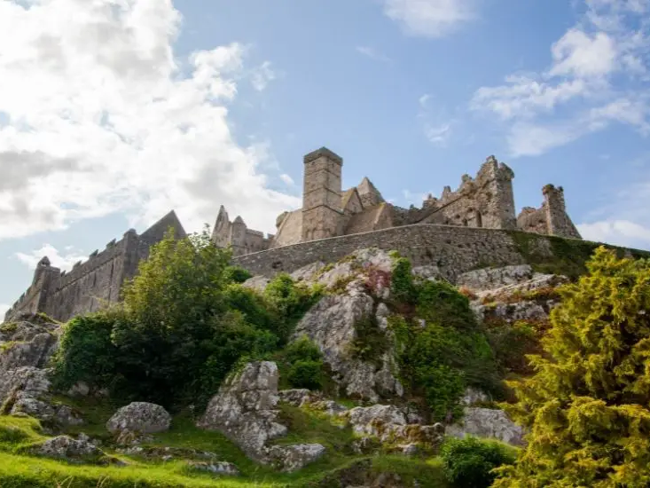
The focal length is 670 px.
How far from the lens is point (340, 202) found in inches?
1800

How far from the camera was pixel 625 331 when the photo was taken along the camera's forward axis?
14.9 meters

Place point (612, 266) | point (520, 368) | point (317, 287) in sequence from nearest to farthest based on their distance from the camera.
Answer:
point (612, 266) < point (520, 368) < point (317, 287)

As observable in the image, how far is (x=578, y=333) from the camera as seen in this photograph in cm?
1525

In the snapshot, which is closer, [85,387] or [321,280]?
[85,387]

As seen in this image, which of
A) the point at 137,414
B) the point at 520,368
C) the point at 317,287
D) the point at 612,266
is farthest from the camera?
the point at 317,287

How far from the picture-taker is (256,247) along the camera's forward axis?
55.6 meters

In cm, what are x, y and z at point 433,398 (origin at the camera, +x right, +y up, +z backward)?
(377, -539, -2321)

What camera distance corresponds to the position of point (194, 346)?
24.1m

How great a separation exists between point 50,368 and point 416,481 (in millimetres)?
13832

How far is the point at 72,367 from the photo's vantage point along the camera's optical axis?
925 inches

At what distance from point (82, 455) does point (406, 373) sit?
466 inches

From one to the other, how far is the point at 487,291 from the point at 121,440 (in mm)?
17893

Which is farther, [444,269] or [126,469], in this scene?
[444,269]

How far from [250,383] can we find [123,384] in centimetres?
541

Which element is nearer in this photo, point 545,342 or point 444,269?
point 545,342

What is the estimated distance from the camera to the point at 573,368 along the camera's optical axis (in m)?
14.7

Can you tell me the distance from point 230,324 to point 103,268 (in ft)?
75.0

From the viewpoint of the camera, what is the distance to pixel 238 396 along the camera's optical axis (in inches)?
852

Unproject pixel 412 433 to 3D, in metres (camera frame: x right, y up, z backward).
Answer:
(2.51, -5.42, -19.06)

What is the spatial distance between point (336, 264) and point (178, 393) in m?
11.6

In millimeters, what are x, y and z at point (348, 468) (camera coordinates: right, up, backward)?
(621, -5820, -17261)

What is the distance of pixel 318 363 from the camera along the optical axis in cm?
2455
